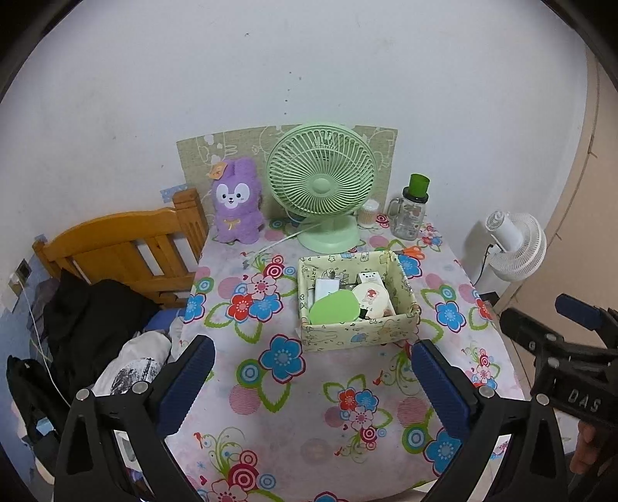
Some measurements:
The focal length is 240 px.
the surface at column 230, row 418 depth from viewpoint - 328 mm.
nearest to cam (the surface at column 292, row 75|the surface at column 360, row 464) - The surface at column 360, row 464.
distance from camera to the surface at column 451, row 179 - 668 mm.
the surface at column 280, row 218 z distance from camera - 717 mm.
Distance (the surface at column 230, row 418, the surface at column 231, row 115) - 656 mm.
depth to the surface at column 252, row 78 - 414 mm.
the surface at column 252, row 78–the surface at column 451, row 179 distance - 684 mm.
